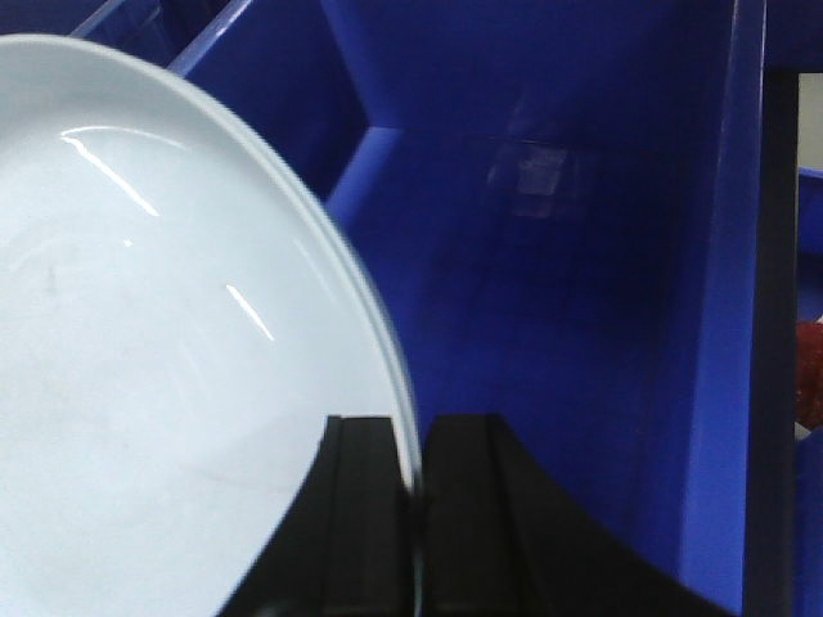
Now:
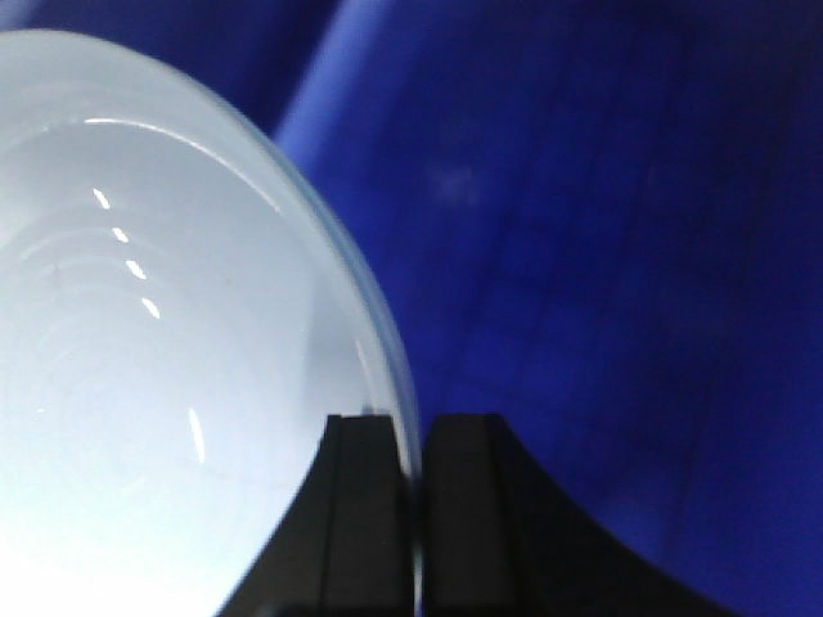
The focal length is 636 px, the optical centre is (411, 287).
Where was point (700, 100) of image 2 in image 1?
[619, 182]
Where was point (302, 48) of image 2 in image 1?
[334, 163]
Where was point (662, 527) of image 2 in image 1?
[625, 460]
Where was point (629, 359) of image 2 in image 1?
[587, 346]
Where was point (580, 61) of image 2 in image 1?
[533, 164]
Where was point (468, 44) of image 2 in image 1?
[453, 159]
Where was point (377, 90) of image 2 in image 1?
[388, 190]
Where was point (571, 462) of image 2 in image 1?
[549, 420]
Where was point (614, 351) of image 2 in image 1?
[575, 342]
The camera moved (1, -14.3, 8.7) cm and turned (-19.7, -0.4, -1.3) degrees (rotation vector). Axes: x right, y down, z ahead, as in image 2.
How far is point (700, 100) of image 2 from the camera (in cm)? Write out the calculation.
Match in image 1: (619, 182)
Lens distortion: small
Without the rotation = (619, 182) rotated by (19.7, 0.4, 1.3) degrees = (656, -61)
Parallax in y = -61 - 100 = -161 px
Pixels from centre = -61 - 287 = -348 px
Depth = (focal length * move down - pixels from centre * move ahead) / parallax = (636 * (-14.3) - (-348) * 8.7) / (-161) = (-9094.8 - (-3027.6)) / (-161) = -6067.2 / (-161) = 37.7 cm
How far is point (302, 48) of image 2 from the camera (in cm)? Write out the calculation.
Match in image 1: (334, 163)
Lens distortion: small
Without the rotation = (334, 163) rotated by (19.7, 0.4, 1.3) degrees = (334, -93)
Parallax in y = -93 - 48 = -141 px
Pixels from centre = -93 - 287 = -380 px
Depth = (focal length * move down - pixels from centre * move ahead) / parallax = (636 * (-14.3) - (-380) * 8.7) / (-141) = (-9094.8 - (-3306)) / (-141) = -5788.8 / (-141) = 41.1 cm
